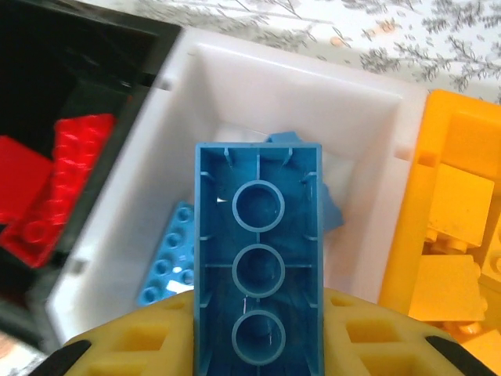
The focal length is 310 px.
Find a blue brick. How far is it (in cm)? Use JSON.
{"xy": [260, 258], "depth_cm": 8.0}
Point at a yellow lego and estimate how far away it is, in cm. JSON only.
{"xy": [446, 295], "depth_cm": 15.0}
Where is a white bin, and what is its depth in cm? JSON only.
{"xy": [221, 88], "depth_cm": 16.9}
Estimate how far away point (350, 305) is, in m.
0.078
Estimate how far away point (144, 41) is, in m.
0.157
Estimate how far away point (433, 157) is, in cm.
12.6
